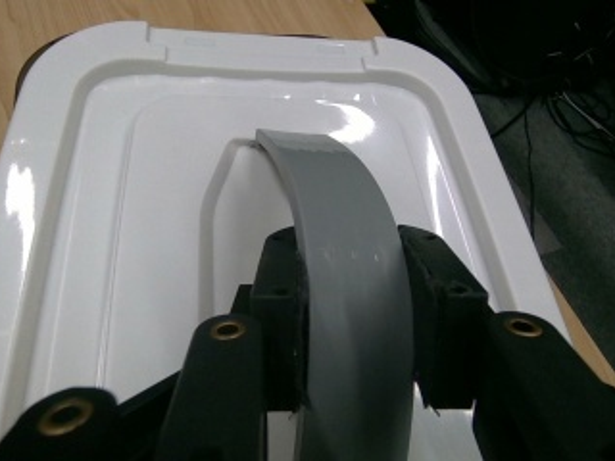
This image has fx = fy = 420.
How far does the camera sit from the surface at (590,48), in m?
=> 1.491 m.
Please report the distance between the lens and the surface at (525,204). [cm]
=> 131.7 cm.
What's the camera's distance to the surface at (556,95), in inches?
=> 62.9 in.
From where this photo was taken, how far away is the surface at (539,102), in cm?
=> 159.3 cm.
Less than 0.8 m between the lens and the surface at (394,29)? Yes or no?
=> No.
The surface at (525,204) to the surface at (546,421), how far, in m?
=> 1.437 m.
